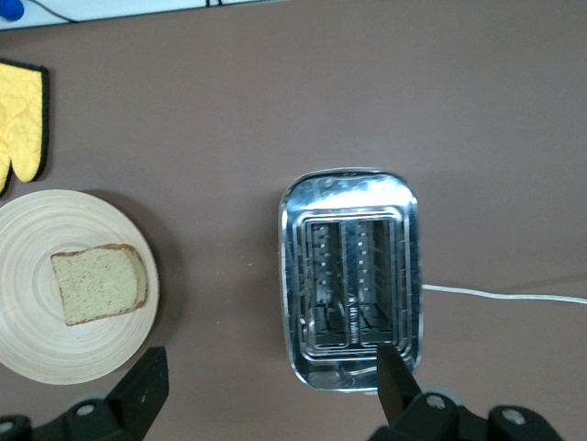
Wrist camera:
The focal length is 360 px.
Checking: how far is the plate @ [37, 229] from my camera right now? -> 552 millimeters
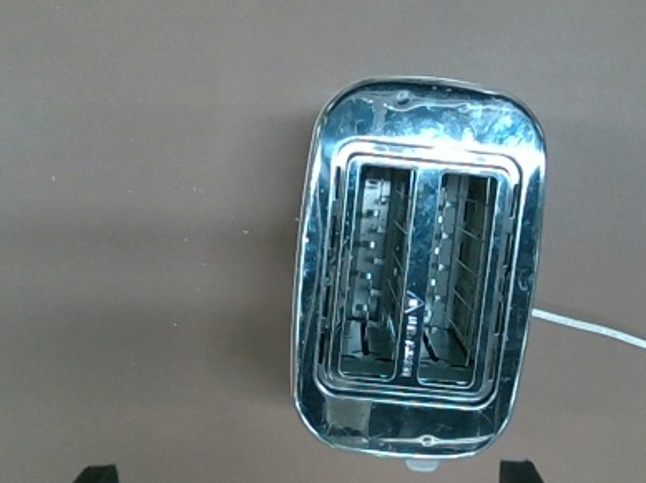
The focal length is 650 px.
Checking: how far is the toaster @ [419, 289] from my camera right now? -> 413 millimeters
